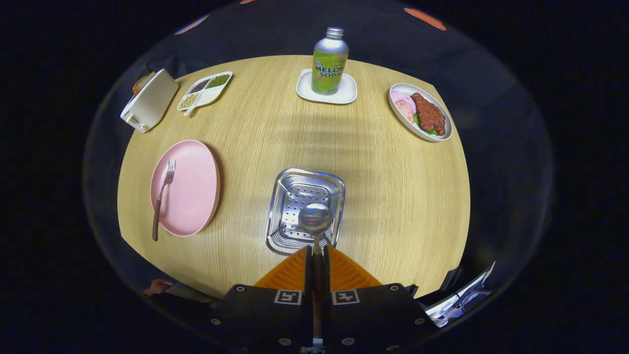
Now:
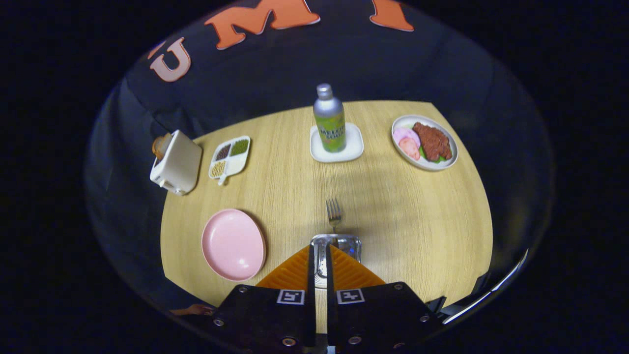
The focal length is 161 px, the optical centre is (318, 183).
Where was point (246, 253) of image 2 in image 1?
[197, 198]
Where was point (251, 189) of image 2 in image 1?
[218, 120]
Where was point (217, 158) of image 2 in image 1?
[191, 91]
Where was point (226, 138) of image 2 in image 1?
[208, 74]
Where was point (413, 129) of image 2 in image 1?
[411, 96]
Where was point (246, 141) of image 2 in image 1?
[228, 76]
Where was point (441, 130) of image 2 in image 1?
[439, 107]
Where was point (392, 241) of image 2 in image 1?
[371, 199]
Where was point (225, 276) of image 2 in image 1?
[169, 228]
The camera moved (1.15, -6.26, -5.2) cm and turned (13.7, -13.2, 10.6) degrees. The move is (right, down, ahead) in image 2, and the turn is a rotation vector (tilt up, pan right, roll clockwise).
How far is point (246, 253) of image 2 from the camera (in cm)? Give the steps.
In image 1: (197, 198)
Lens distortion: too large to triangulate
Depth by eye ≈ 31.4 cm
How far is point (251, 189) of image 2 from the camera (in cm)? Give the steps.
In image 1: (218, 120)
Lens distortion: too large to triangulate
Depth by eye ≈ 40.2 cm
